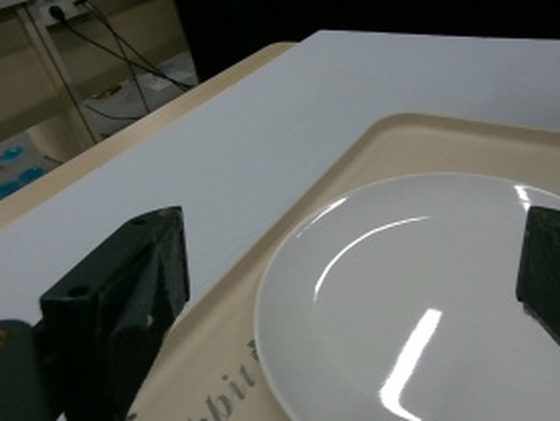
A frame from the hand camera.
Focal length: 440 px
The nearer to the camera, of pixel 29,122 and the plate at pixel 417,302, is the plate at pixel 417,302.
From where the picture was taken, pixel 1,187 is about 1.89 meters away.
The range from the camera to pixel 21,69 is 1.43 meters.
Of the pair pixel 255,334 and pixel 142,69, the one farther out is pixel 142,69.
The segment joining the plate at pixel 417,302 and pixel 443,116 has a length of 0.19 meters.
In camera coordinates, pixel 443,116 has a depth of 0.37 meters.
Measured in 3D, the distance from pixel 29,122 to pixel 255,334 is 1.53 meters.
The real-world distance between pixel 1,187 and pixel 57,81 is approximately 0.64 meters.
